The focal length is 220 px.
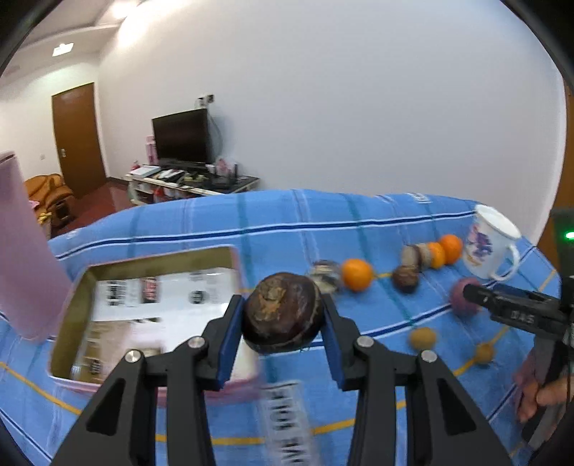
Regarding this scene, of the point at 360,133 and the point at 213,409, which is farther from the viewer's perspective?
the point at 360,133

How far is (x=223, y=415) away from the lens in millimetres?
131

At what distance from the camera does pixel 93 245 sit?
0.238 m

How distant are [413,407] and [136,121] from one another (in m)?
3.054

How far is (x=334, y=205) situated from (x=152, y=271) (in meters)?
0.256

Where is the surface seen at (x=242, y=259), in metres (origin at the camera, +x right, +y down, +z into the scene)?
(-0.048, 0.017, 0.270)

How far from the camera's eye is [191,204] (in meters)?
0.288

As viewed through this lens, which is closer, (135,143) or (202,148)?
(202,148)

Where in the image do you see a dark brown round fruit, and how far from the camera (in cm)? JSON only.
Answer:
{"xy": [282, 310], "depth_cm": 9.7}

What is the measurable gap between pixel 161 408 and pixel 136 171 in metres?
2.351

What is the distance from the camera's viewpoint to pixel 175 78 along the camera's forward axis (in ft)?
4.566

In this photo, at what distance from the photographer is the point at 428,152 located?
897mm

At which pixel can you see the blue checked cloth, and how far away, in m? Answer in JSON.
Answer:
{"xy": [280, 222], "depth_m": 0.286}

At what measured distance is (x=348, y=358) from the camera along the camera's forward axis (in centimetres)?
7.1

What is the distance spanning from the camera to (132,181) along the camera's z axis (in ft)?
6.281

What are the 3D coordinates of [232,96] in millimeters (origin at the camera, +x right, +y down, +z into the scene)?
(-347, -1071, 1284)

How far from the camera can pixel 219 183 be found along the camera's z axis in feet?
4.500

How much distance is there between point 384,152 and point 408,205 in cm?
92.2

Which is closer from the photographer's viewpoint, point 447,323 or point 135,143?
point 447,323
